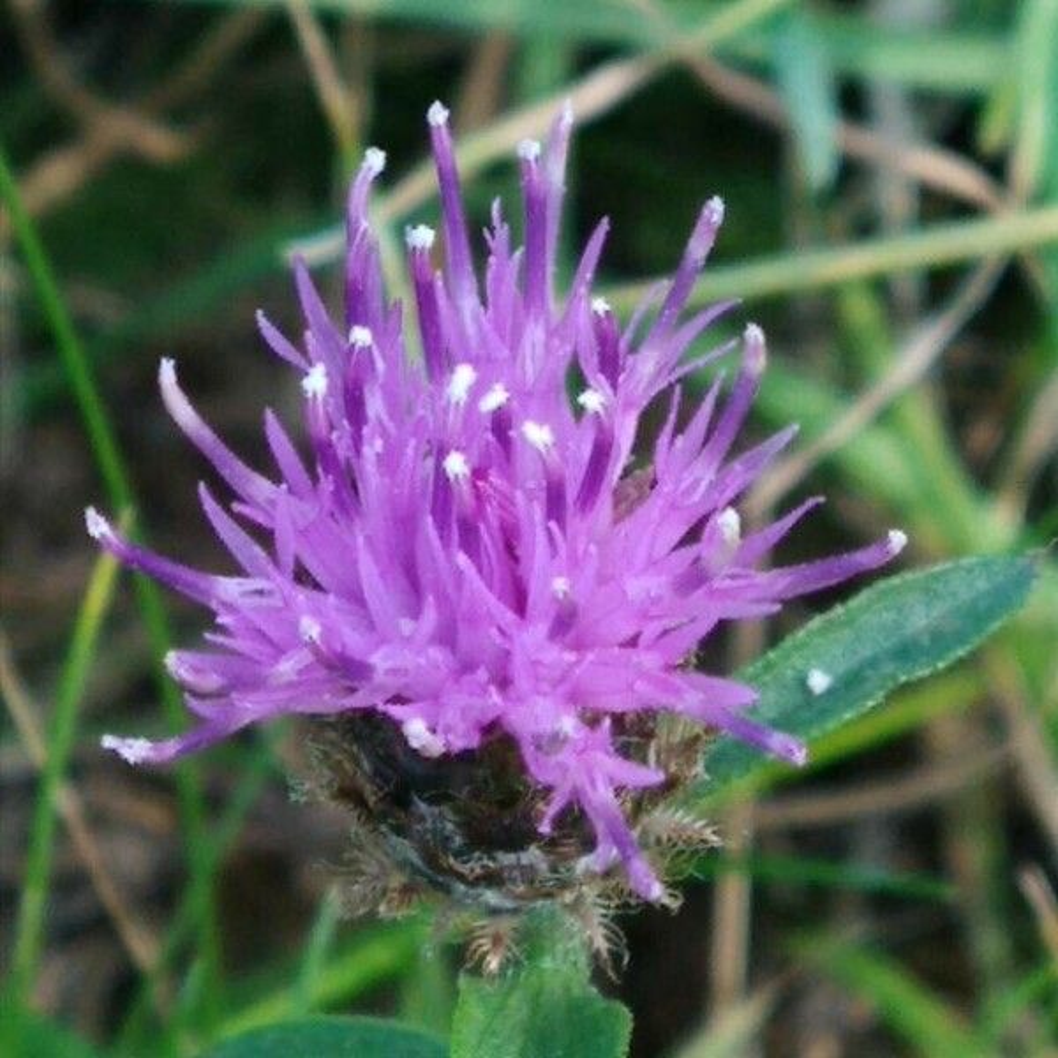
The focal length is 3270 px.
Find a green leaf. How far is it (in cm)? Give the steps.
Position in the image: (871, 649)
Endpoints: (692, 794), (1034, 561)
Apparent span = sqrt((1034 - 692)**2 + (794 - 561)**2) = 414 px
True span ~ 1.6 cm
Depth = focal length * true span / apparent span = 3270 * 1.6 / 414 = 12.6 cm
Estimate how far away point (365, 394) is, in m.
0.121
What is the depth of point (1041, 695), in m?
0.164
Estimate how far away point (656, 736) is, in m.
0.120
